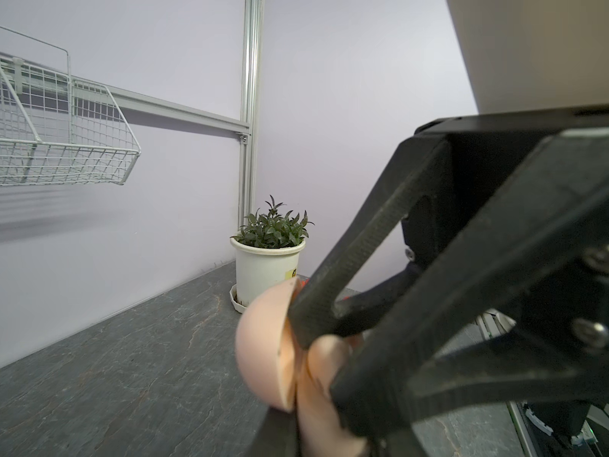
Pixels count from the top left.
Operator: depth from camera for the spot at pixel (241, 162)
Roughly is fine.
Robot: 85 cm
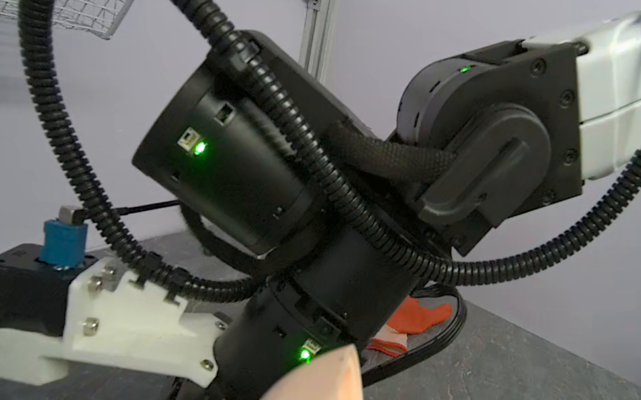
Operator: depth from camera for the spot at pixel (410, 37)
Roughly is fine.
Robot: 79 cm
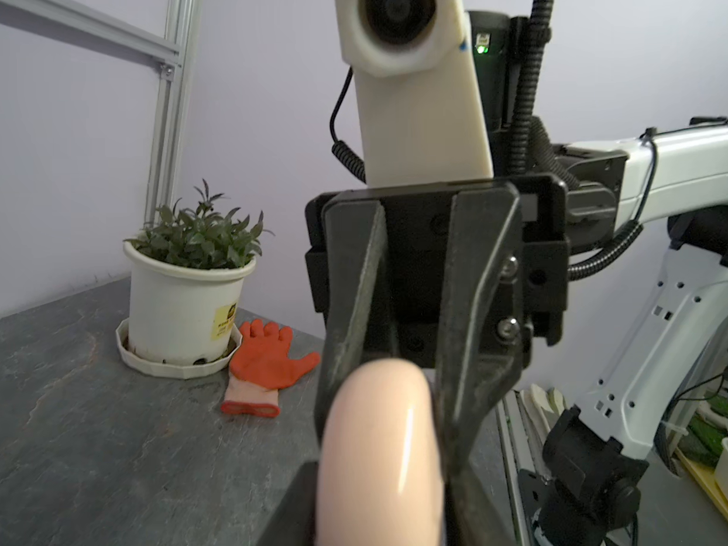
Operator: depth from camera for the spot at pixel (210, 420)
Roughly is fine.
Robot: 48 cm
